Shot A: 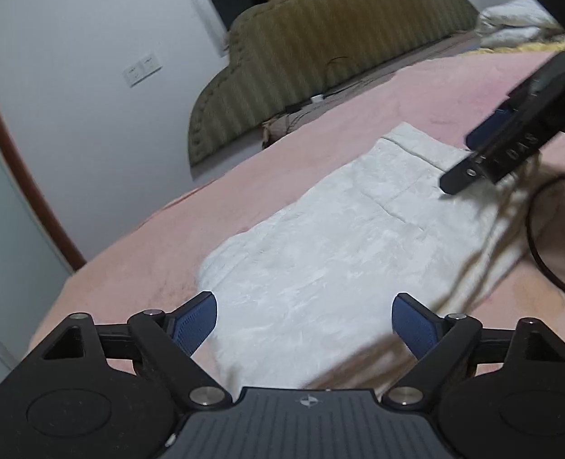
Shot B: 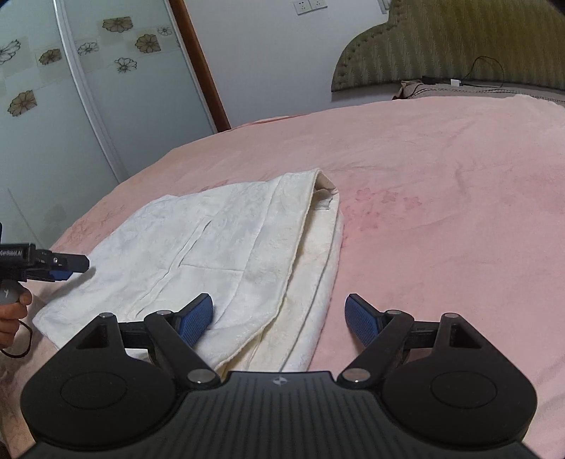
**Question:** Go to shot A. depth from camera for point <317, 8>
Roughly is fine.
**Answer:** about 1.4m

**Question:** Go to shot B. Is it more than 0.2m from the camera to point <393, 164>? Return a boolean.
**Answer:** true

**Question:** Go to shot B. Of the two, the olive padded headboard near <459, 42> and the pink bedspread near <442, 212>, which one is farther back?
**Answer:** the olive padded headboard

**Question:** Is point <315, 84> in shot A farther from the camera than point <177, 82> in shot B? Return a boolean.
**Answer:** true

